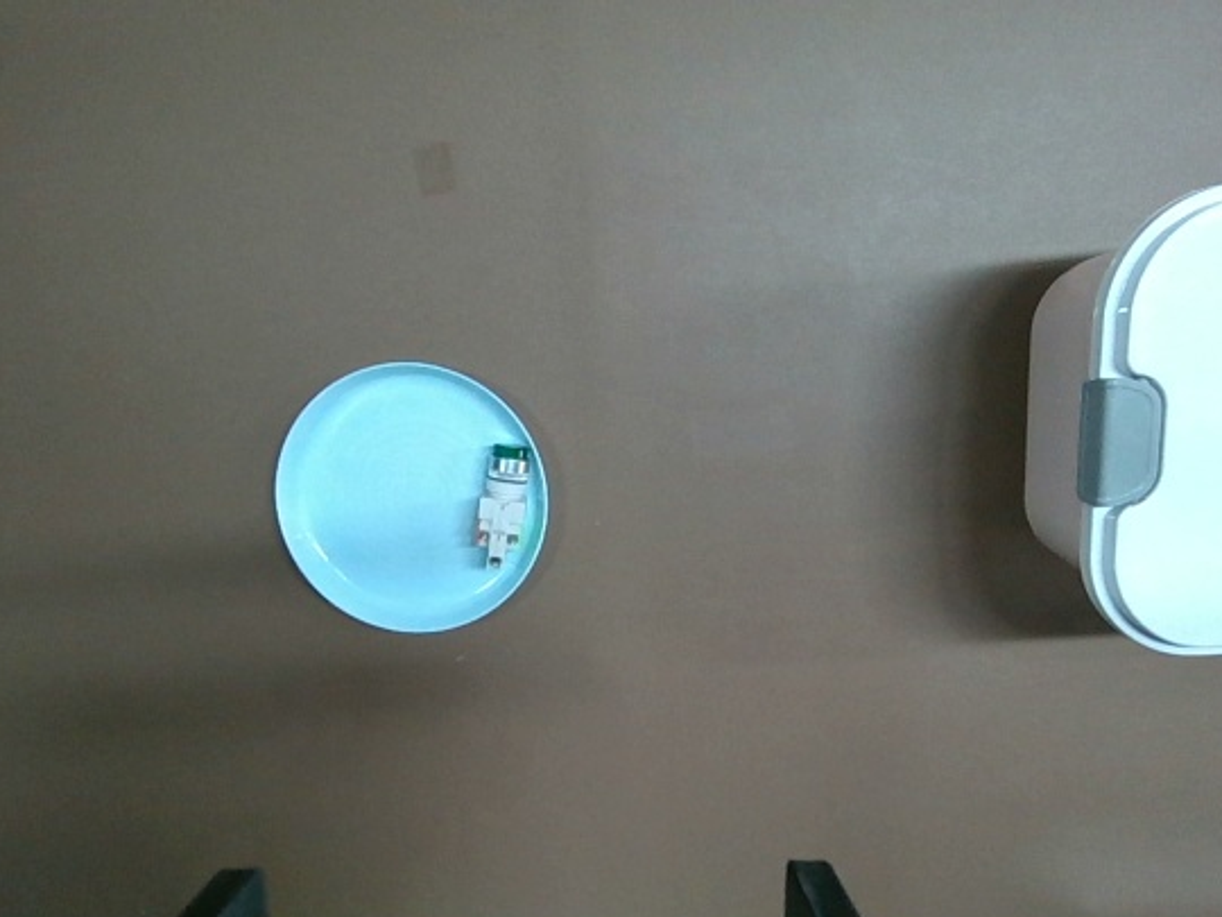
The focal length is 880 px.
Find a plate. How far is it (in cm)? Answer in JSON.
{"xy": [385, 451], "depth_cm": 59.9}
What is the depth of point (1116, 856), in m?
0.659
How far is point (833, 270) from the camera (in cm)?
56.7
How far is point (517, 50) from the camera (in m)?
0.541
